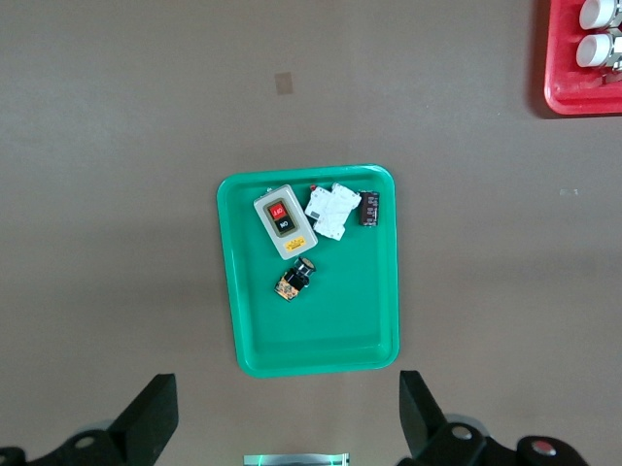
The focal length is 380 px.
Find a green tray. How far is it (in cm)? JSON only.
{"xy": [340, 325], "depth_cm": 63.2}
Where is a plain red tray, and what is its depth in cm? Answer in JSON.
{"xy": [575, 89], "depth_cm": 56.3}
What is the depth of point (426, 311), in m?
0.633
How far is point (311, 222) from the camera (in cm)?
57.8
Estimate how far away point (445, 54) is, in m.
0.549
